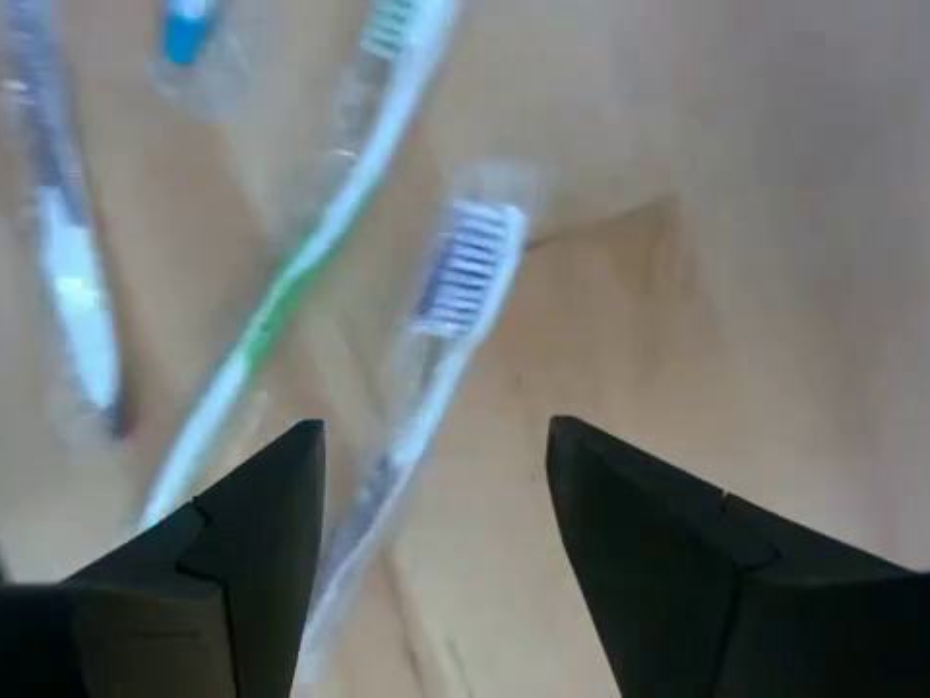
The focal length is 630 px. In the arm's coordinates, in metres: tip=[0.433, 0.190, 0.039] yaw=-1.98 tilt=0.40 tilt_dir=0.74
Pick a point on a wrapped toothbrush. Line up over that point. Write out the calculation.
Wrapped toothbrush: pixel (421, 369)
Spot straight below the gripper: (498, 389)
Error right in the picture ≈ -0.018 m
Error up in the picture ≈ 0.004 m
Picture right, in the arm's axes = (cos(yaw), sin(yaw)) = (cos(-1.98), sin(-1.98)) = (-0.398, -0.917)
Picture up, in the arm's axes = (-sin(yaw), cos(yaw)) = (0.917, -0.398)
Move = error right × picture right + error up × picture up = -0.018 × (-0.398, -0.917) + 0.004 × (0.917, -0.398) = (0.011, 0.015) m
New position = tip + move = (0.433, 0.190) + (0.011, 0.015) = (0.444, 0.205) m
Length of the move = √(0.011² + 0.015²) = 0.019 m
Lined up already (within 0.02 m)? 0.019 < 0.02, so yes
